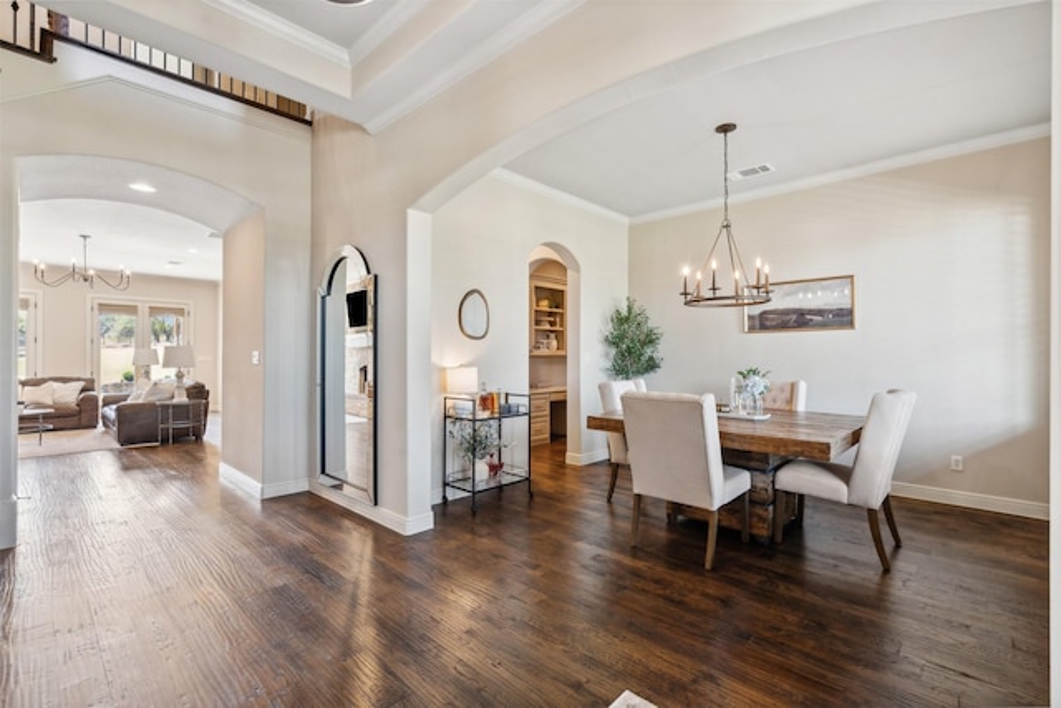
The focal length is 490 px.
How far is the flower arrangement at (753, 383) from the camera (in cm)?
369.5
